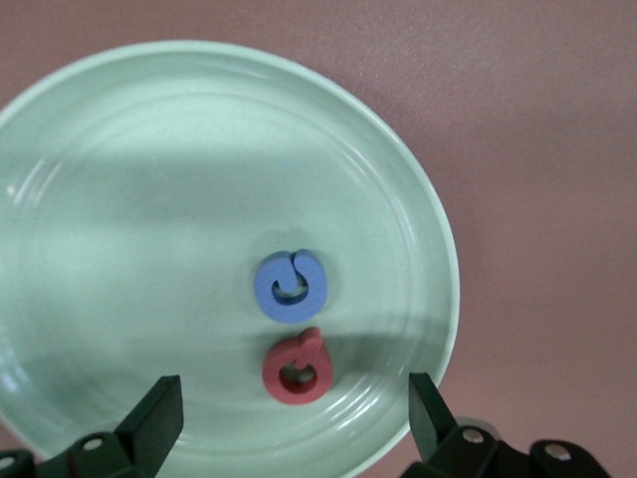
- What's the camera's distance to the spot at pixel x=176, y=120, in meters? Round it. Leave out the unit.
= 0.15
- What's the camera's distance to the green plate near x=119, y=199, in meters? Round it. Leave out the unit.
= 0.16
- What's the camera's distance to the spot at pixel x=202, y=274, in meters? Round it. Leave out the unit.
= 0.17
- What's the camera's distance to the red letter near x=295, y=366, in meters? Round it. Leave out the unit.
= 0.18
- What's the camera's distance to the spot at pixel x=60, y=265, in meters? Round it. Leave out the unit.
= 0.16
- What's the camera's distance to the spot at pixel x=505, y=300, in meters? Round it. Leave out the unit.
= 0.18
